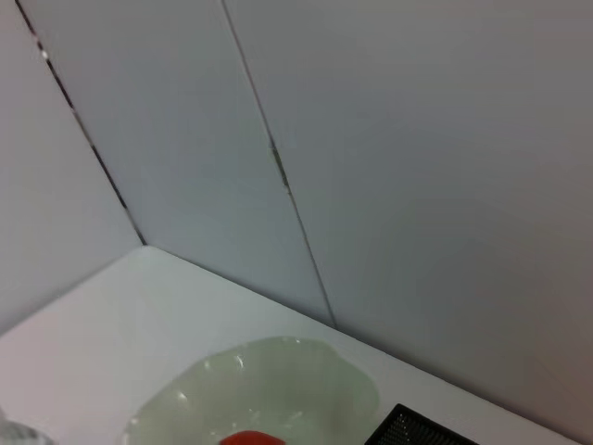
spatial distance pixel <361, 146> to pixel <150, 268> (mm): 480
pixel <361, 146> distance from lens (mm): 409
pixel <410, 152> depth estimate (mm): 379
pixel <159, 309> range from camera (mm): 701
pixel <0, 265> depth estimate (mm): 748
front-most of pixel <510, 417>, pixel <150, 268>: pixel <510, 417>
